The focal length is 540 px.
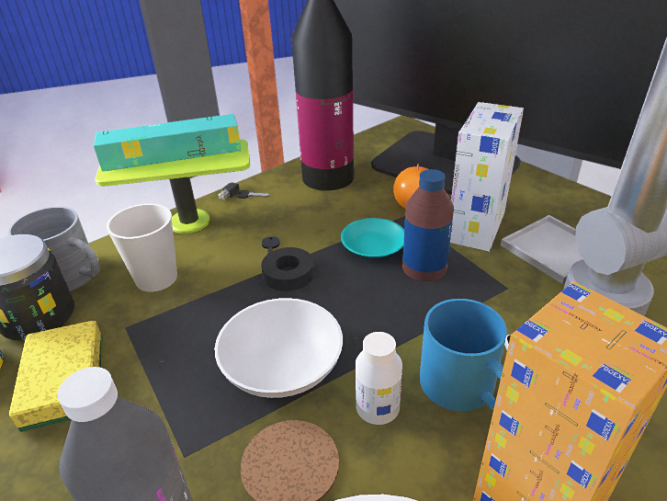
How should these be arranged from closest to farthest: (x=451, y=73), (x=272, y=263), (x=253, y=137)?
(x=272, y=263) < (x=451, y=73) < (x=253, y=137)

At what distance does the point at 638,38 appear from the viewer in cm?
67.5

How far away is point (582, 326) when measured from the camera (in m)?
0.34

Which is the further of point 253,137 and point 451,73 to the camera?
point 253,137

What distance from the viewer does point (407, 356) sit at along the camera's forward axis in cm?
60.1

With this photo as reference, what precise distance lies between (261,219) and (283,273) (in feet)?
0.54

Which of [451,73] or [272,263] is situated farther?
[451,73]

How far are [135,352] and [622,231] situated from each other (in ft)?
1.78

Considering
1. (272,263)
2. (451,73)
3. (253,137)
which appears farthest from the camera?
(253,137)

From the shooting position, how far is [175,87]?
2.23m

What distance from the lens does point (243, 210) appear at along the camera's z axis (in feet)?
2.79

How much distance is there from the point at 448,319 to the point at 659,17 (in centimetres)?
45.2

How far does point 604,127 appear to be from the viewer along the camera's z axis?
0.75m

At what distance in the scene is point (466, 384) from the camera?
1.693 feet

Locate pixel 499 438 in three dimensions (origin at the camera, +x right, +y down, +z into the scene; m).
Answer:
(0.122, 0.138, 0.398)

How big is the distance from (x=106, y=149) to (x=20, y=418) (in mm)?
354

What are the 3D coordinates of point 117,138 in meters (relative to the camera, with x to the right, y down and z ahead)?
(-0.290, -0.150, 0.732)

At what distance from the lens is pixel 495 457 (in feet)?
1.35

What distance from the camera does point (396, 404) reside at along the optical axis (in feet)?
1.72

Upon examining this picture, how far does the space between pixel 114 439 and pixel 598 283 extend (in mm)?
532

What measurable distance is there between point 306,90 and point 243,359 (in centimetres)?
41.2

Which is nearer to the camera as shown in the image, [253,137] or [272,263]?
[272,263]

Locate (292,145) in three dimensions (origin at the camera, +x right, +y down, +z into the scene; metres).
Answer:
(-0.203, -0.522, 2.711)
